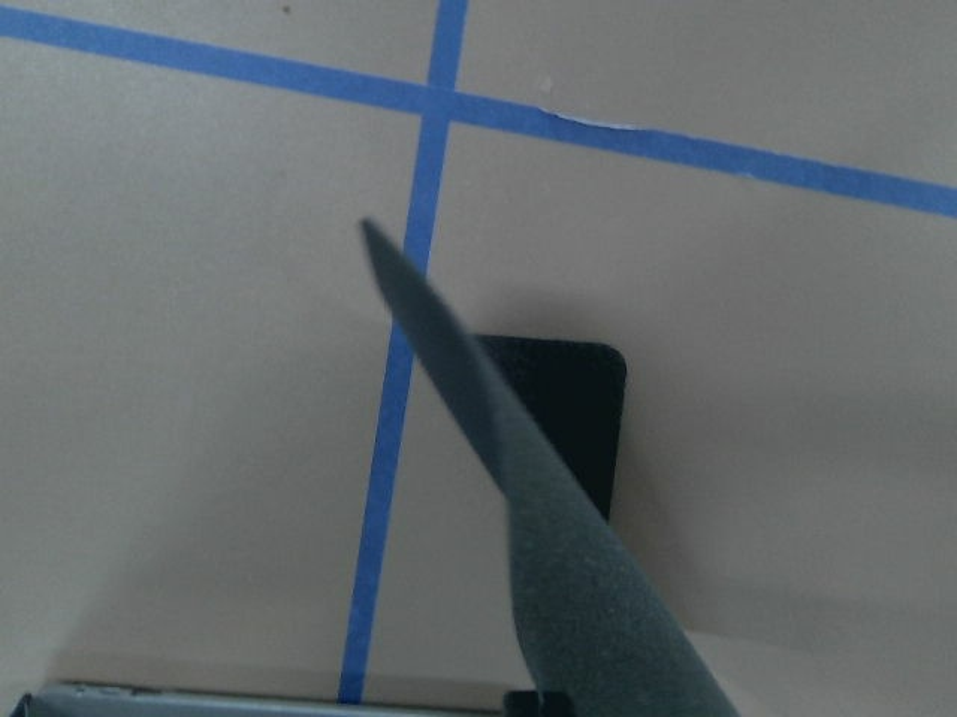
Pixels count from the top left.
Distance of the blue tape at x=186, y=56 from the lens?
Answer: 240 millimeters
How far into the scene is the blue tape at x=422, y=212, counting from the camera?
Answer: 246 millimeters
